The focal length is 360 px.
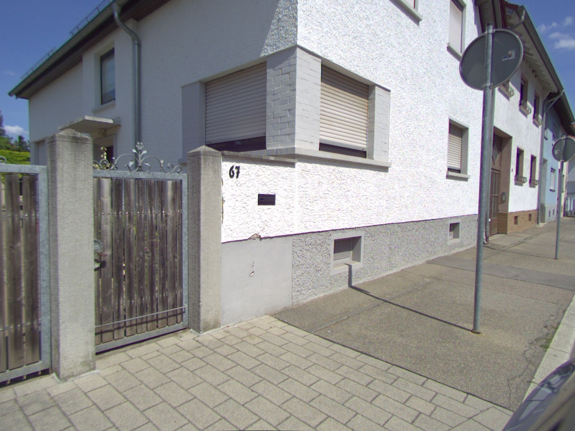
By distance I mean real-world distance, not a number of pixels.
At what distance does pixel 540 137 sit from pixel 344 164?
17883 millimetres

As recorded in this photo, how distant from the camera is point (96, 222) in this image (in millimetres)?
2909

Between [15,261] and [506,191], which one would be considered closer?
[15,261]

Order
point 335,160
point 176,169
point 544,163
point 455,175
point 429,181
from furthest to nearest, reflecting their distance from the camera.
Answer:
point 544,163, point 455,175, point 429,181, point 335,160, point 176,169

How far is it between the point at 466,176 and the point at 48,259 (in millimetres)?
9906

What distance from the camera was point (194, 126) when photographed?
5.92 meters

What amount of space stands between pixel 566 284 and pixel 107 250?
24.4ft

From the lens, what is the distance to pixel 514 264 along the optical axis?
8188mm

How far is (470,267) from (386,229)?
2394 millimetres

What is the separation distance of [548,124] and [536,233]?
9.47 metres

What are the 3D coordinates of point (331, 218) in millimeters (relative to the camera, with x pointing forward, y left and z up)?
(5206, -630, -46)

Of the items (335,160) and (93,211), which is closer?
(93,211)

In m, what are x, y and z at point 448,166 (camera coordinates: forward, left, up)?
(8.73, -3.78, 1.11)

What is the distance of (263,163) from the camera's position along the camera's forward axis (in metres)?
4.08

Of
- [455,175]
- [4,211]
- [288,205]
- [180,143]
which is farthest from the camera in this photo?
[455,175]

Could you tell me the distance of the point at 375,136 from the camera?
20.0 ft

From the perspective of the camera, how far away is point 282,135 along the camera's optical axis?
15.3 feet

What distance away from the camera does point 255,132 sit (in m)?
5.18

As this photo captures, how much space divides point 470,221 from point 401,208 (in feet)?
14.7

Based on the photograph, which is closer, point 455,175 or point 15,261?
point 15,261

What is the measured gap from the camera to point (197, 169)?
3.48 metres

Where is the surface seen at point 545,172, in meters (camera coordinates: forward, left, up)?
(19.27, -13.13, 2.10)

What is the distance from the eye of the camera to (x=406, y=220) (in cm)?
717
